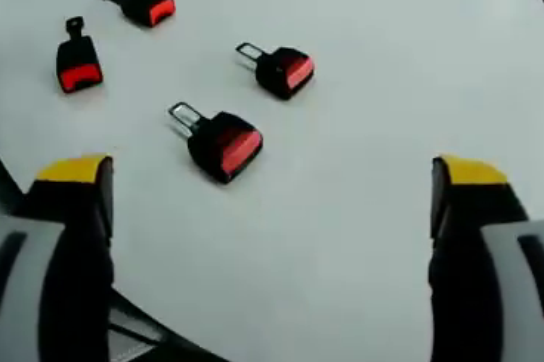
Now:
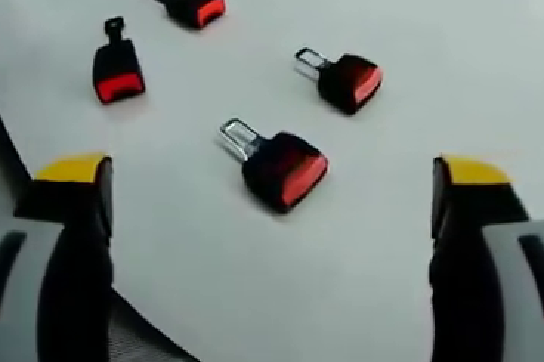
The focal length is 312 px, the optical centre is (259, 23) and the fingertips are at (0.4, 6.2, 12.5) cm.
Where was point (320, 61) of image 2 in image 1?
[258, 53]
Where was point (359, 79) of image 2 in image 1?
[292, 67]
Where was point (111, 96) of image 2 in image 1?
[73, 86]
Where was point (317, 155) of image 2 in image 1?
[252, 131]
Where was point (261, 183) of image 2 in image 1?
[206, 157]
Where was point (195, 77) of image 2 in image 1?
[148, 70]
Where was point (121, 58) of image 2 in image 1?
[81, 52]
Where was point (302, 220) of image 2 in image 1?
[242, 191]
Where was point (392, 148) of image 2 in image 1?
[327, 131]
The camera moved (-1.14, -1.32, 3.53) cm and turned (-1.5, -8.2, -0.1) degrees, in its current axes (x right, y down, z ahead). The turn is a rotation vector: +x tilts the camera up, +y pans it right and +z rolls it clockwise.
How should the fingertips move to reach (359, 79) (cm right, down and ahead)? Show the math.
Match in image 1: (292, 67)
Lens distortion: too large to triangulate
Depth by eye ≈ 26.1 cm
Right of the camera ≈ 8.8 cm
Down from the camera ≈ 4.8 cm
From the fingertips = (right, down, depth) - fingertips = (8.8, 4.8, 26.1) - (0.4, 6.2, 12.5) = (8.4, -1.4, 13.6) cm
Would closing now pinch that exact spot? no
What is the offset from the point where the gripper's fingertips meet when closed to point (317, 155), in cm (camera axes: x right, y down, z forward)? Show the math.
Match in image 1: (252, 131)
Lens distortion: too large to triangulate
Depth by eye ≈ 20.2 cm
Right of the camera ≈ 4.0 cm
Down from the camera ≈ 9.2 cm
From the fingertips = (right, down, depth) - fingertips = (4.0, 9.2, 20.2) - (0.4, 6.2, 12.5) = (3.6, 3.0, 7.7) cm
Would closing now pinch that exact spot? no
